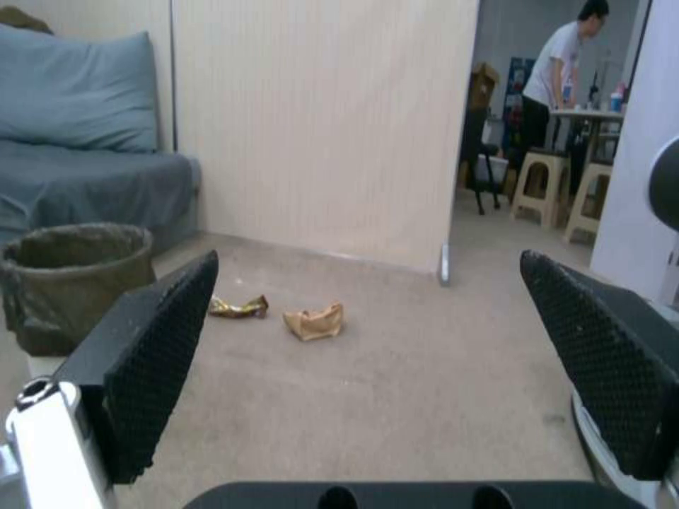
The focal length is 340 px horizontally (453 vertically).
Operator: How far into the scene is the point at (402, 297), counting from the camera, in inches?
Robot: 53.1
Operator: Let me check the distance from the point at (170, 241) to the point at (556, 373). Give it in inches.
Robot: 59.8
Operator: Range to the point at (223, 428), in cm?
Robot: 69.0
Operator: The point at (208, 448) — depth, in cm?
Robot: 64.1
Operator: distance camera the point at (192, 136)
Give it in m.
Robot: 1.654
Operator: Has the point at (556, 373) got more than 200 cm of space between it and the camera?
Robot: no
